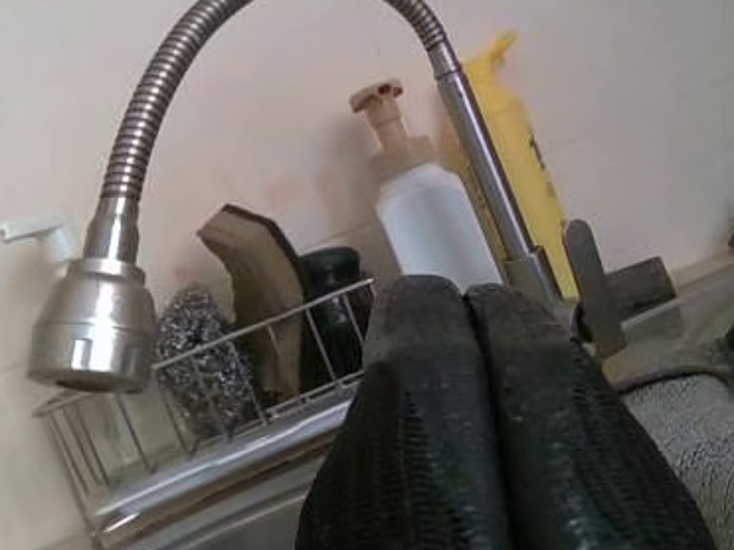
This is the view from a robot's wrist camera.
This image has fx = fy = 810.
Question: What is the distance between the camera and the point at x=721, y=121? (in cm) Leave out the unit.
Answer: 54.2

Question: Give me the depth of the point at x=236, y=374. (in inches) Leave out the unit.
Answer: 17.7

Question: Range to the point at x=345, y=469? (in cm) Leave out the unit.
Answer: 6.6

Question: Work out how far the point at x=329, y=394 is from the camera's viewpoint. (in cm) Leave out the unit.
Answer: 45.2

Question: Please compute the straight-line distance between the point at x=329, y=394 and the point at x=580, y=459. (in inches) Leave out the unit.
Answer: 15.5

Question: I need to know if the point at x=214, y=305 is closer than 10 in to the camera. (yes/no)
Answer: no

